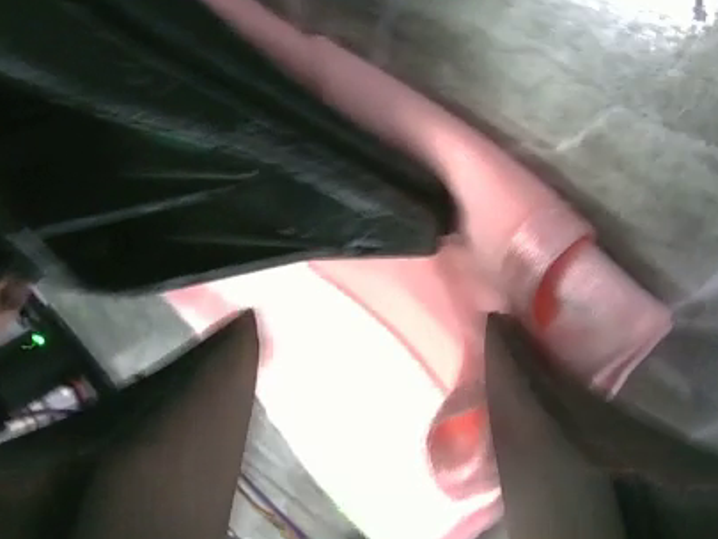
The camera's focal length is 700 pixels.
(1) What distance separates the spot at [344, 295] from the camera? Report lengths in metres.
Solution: approximately 0.194 metres
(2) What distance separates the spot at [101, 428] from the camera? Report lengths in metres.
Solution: approximately 0.087 metres
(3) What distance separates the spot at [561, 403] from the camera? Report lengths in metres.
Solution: approximately 0.093 metres
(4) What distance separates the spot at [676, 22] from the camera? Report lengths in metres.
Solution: approximately 0.094 metres
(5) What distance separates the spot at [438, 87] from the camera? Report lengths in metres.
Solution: approximately 0.136 metres
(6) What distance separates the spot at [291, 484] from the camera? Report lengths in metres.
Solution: approximately 0.337 metres
